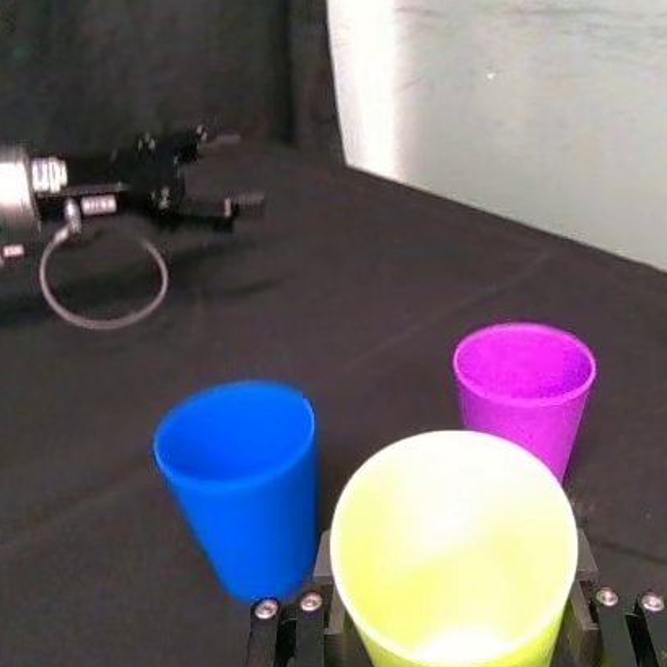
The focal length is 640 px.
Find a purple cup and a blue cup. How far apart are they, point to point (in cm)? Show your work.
Purple cup: at (524, 374), depth ≈ 33.2 cm
Blue cup: at (235, 451), depth ≈ 29.5 cm
Offset in the image plane ≈ 14.4 cm
Depth offset = 33.2 - 29.5 = 3.7 cm
Total distance = sqrt(offset in the image plane^2 + depth offset^2) = sqrt(14.4^2 + 3.7^2) = 14.9 cm
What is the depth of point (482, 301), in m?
0.51
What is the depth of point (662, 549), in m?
0.30
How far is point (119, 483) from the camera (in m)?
0.35
